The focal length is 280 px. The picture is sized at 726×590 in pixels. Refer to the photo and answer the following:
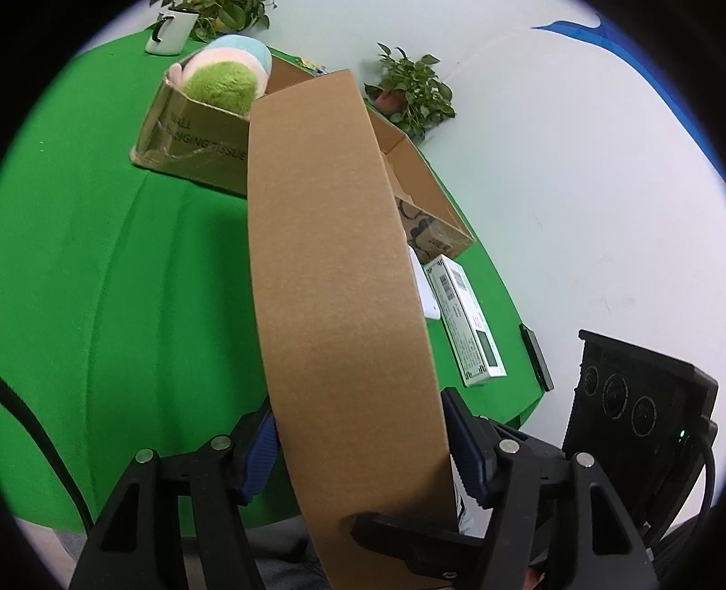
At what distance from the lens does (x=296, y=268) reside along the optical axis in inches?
3.76

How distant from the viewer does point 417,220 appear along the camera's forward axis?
302 millimetres

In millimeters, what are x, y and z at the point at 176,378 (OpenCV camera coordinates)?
(-99, 34, 117)

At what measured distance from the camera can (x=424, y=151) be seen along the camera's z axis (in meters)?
1.15

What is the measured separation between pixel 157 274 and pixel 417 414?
0.16m

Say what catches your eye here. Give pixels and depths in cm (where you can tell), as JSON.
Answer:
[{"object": "flat brown box", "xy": [336, 272], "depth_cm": 9.4}, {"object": "green table", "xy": [113, 272]}]

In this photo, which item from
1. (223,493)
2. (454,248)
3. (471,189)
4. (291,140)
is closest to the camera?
(223,493)

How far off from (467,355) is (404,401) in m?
0.24

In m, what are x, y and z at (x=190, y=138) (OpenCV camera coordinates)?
(-0.138, -0.136, 0.152)

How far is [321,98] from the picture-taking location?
0.10 m

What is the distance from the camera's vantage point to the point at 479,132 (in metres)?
0.92

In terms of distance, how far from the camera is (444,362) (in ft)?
0.97

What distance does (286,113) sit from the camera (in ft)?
0.34

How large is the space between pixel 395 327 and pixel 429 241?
0.28 meters

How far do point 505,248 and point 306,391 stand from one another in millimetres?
894

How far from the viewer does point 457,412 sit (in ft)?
0.29

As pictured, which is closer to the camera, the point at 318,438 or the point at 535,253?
the point at 318,438

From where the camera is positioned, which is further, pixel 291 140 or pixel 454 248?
pixel 454 248
